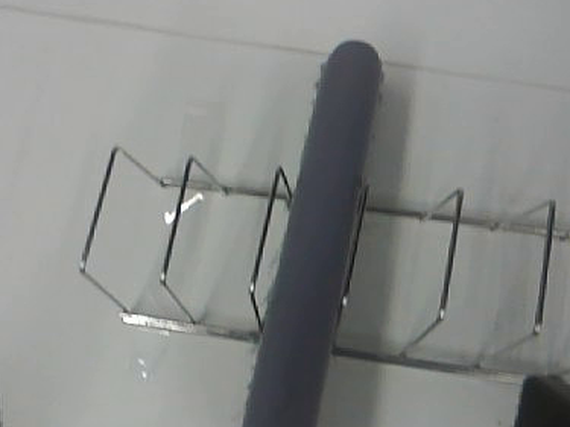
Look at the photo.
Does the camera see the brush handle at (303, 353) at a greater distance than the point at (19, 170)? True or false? False.
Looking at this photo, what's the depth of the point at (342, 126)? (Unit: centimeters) About 36.1 cm.
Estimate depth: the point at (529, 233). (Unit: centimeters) It's 42.1 cm away.
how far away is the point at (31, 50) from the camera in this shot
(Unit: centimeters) 45.8 cm from the camera.
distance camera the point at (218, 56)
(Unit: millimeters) Roughly 454 mm from the viewpoint.
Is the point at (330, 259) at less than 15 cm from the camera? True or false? False.
